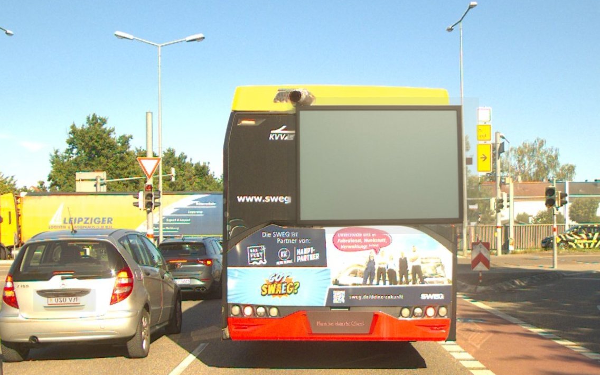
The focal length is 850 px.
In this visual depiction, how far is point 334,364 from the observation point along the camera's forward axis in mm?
9906

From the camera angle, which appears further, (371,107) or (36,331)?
(36,331)

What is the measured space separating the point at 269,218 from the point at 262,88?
1330 millimetres

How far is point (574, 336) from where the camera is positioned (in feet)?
41.6

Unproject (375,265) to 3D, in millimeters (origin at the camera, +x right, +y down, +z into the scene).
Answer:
(803, 785, 8983)

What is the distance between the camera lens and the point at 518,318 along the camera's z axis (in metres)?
15.3

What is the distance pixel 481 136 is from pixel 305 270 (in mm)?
22766

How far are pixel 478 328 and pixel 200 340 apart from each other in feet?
14.8

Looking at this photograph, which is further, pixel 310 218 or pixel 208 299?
pixel 208 299

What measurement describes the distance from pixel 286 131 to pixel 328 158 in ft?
1.74

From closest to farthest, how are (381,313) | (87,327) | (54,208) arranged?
(381,313) < (87,327) < (54,208)

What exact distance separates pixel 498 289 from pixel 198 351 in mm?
13475

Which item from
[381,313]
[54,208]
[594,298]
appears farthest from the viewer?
[54,208]

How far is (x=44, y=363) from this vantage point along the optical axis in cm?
1061

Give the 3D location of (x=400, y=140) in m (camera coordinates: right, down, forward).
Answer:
(1.06, -0.48, 9.02)

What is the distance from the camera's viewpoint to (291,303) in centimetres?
900

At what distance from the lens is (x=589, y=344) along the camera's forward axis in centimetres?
1180

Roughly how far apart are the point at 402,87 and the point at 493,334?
17.0ft

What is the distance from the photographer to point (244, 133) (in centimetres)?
914

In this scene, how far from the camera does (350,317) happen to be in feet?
30.0

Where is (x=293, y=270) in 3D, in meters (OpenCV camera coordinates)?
(-0.07, 0.83, 9.00)

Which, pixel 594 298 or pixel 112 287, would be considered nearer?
pixel 112 287

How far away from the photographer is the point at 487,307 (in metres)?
17.5
